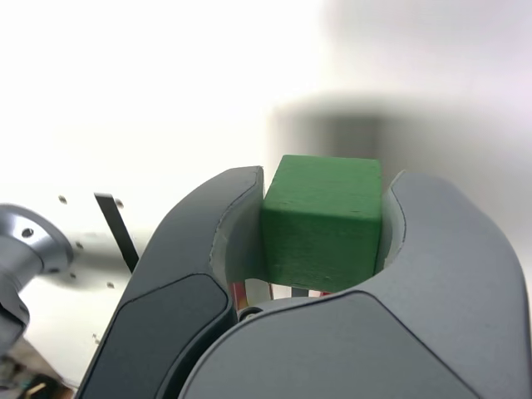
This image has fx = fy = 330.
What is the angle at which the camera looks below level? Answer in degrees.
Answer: 51°
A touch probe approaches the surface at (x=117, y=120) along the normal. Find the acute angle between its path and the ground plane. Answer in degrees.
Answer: 90°
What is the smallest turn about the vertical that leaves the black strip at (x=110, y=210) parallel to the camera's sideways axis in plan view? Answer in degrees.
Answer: 85°
